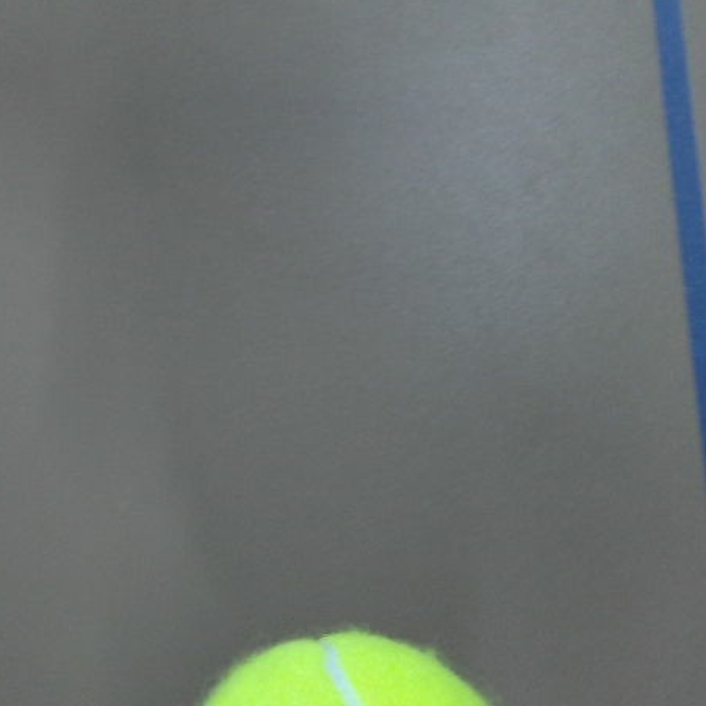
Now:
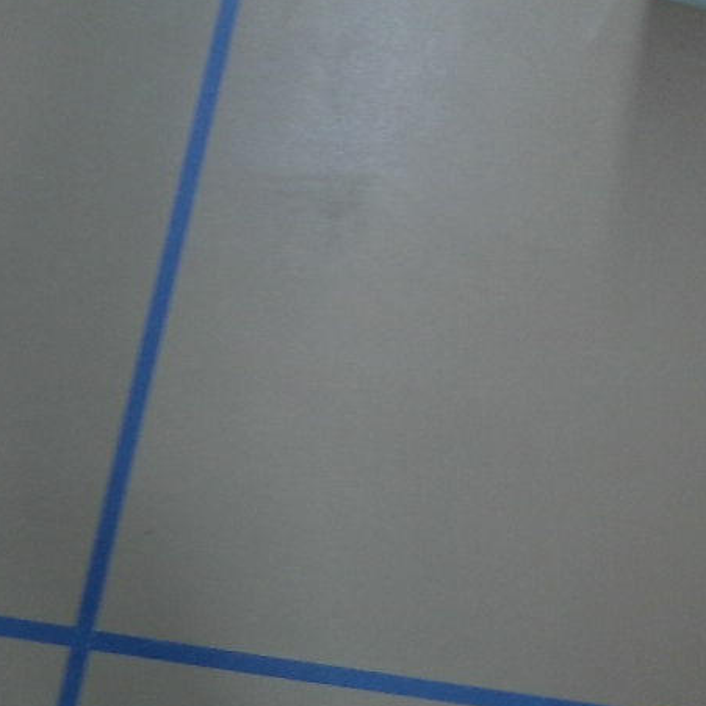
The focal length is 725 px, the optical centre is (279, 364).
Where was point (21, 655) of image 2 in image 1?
out of view
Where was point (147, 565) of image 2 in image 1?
out of view
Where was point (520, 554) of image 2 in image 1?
out of view
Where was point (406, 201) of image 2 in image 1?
out of view
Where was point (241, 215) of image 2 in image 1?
out of view
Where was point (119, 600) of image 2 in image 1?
out of view
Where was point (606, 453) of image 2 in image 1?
out of view
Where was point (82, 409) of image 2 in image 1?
out of view
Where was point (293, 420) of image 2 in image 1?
out of view
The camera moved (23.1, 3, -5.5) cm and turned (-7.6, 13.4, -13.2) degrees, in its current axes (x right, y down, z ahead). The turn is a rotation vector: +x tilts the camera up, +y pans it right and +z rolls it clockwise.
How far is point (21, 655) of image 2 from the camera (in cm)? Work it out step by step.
Same point in image 1: out of view, so can't triangulate
Depth by eye ≈ 34.8 cm
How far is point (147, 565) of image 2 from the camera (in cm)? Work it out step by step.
Same point in image 1: out of view, so can't triangulate
Depth by eye ≈ 35.5 cm
